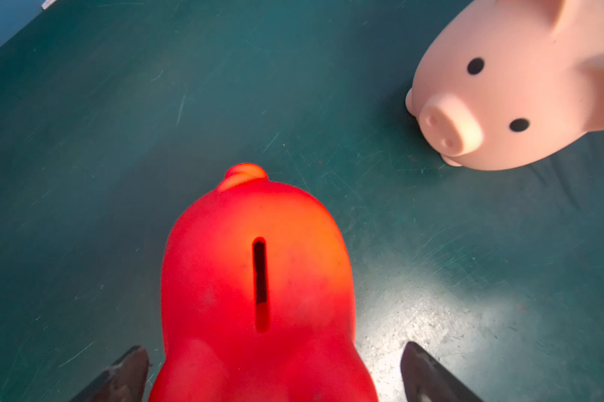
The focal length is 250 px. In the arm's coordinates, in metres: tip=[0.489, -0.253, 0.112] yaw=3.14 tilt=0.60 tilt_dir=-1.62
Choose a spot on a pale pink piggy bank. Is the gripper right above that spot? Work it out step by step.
Pale pink piggy bank: pixel (526, 76)
Spot straight below the gripper: (269, 287)
Error right in the image ≈ 0.127 m
Error up in the image ≈ 0.109 m
Image right, in the arm's axes = (cos(yaw), sin(yaw)) = (cos(3.14), sin(3.14)) = (-1.000, 0.002)
Image up, in the arm's axes = (-sin(yaw), cos(yaw)) = (-0.002, -1.000)
Move = error right × image right + error up × image up = 0.127 × (-1.000, 0.002) + 0.109 × (-0.002, -1.000) = (-0.127, -0.109) m
New position = tip + move = (0.489, -0.253) + (-0.127, -0.109) = (0.362, -0.362) m
Length of the move = √((-0.127)² + (-0.109)²) = 0.167 m
Lined up (within 0.02 m)? 0.167 ≥ 0.02, so no
